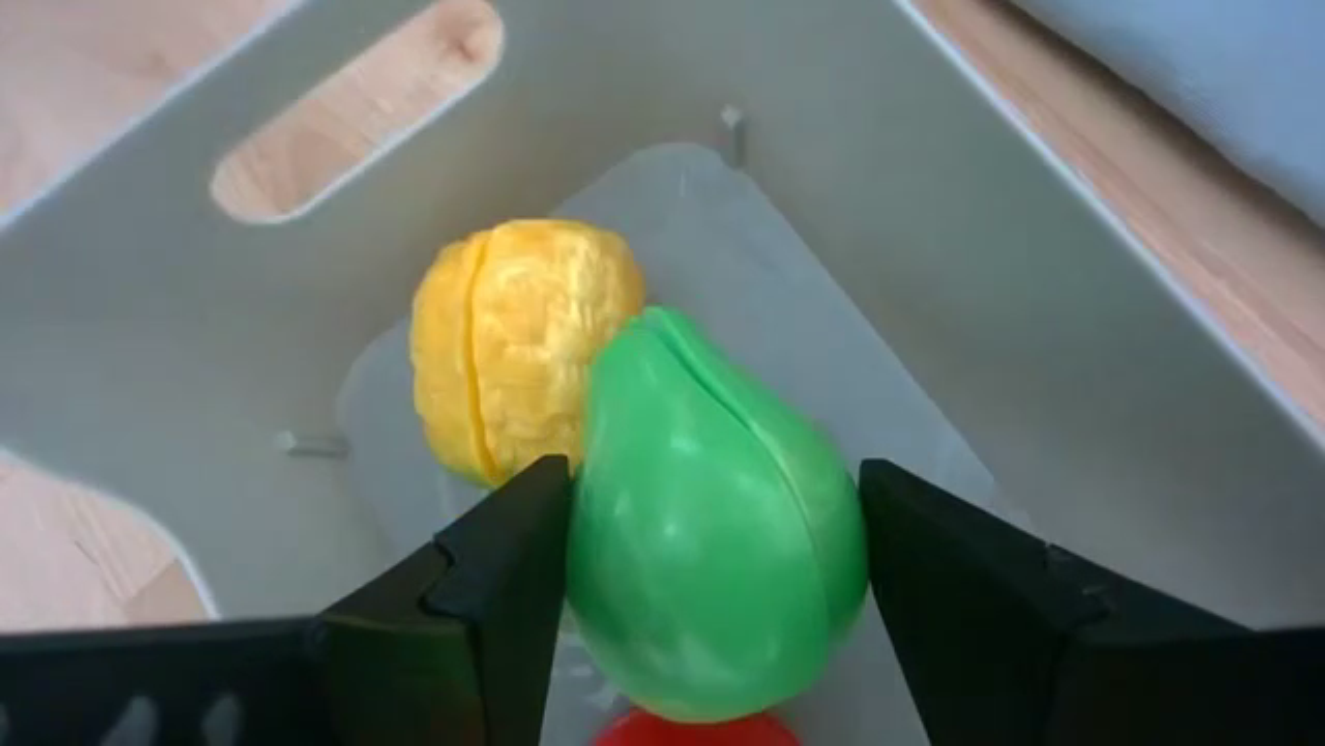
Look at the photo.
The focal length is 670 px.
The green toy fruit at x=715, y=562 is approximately 4.5 centimeters in width.
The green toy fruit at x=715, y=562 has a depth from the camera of 8.9 centimeters.
